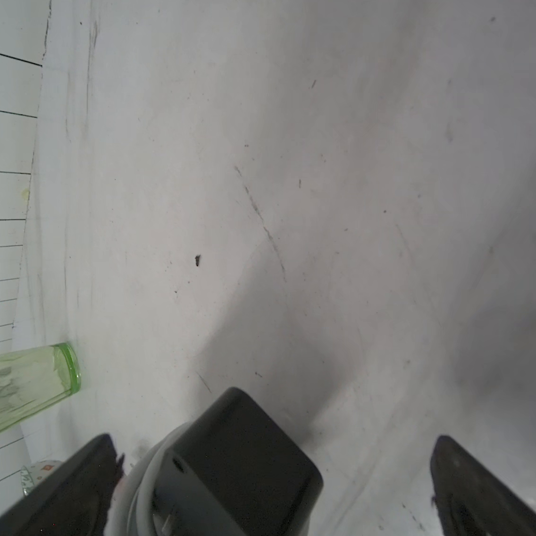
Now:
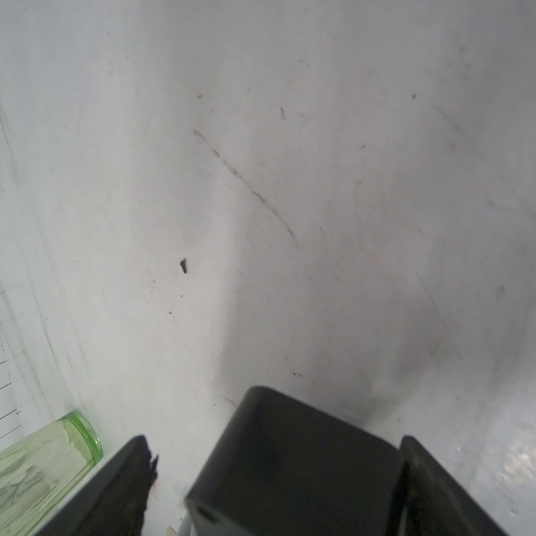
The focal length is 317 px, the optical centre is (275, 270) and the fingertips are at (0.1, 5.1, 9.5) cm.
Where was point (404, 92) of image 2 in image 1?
[379, 206]
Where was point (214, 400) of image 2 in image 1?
[188, 373]
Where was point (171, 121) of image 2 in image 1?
[220, 152]
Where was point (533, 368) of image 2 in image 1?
[415, 424]
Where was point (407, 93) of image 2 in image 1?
[381, 208]
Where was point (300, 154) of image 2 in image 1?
[304, 216]
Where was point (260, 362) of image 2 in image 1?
[233, 355]
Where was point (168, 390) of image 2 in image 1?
[154, 353]
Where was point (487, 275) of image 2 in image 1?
[401, 348]
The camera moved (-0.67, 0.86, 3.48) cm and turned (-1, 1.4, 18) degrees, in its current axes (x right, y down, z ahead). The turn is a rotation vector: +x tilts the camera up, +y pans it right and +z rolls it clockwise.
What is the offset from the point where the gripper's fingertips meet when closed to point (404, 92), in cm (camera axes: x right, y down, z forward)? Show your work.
In image 1: (379, 206)
Lens distortion: small
Corrected for the turn = (379, 206) rotated by (1, -1.4, -18) degrees = (345, 173)
Shift in y = 173 − 92 = 81 px
Pixels from centre = 173 − 270 = -97 px
Depth = (focal length × move down − pixels from centre × move ahead) ÷ shift = (317 × 0.86 − (-97) × 3.48) ÷ 81 = (272.62 − (-337.56)) ÷ 81 = 610.18 ÷ 81 = 7.5 cm
Right of the camera ≈ 3.1 cm
Down from the camera ≈ -4.0 cm
Offset = (right, down, depth) − fingertips = (3.1, -4.0, 7.5) − (0.1, 5.1, 9.5) = (3.0, -9.1, -2.0) cm
Would the fingertips close on that exact spot? no
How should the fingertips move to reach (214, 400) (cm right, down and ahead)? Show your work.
In image 1: (188, 373)
Lens distortion: small
Corrected for the turn = (188, 373) rotated by (1, -1.4, -18) degrees = (216, 391)
Shift in y = 391 − 400 = -9 px, too small to triangulate
Estimated depth ≈ 18.2 cm
Right of the camera ≈ -3.5 cm
Down from the camera ≈ 7.0 cm
Offset = (right, down, depth) − fingertips = (-3.5, 7.0, 18.2) − (0.1, 5.1, 9.5) = (-3.6, 1.9, 8.7) cm
Would the fingertips close on that exact spot? no
